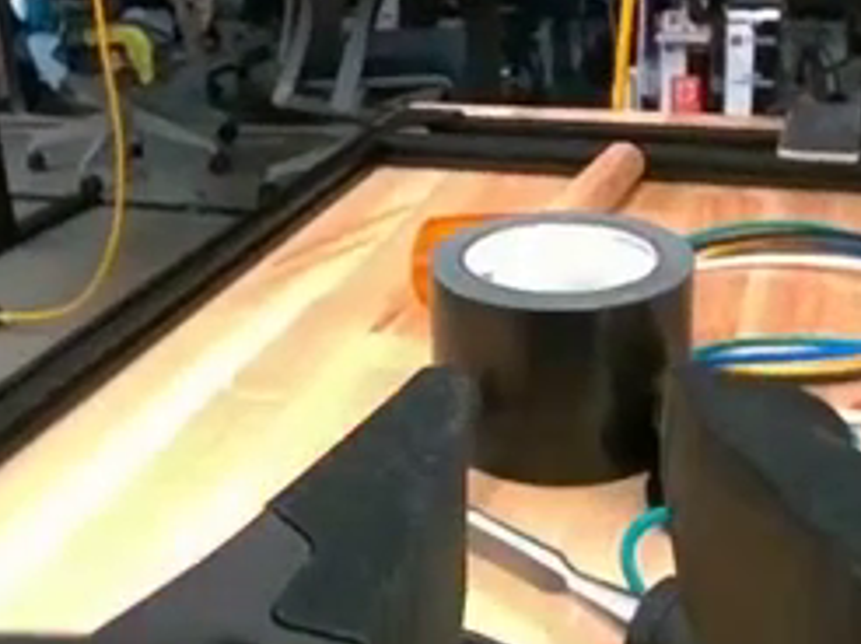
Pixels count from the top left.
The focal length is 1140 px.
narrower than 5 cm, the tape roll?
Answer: no
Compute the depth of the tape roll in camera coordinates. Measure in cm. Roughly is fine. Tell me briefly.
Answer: It's roughly 40 cm from the lens.
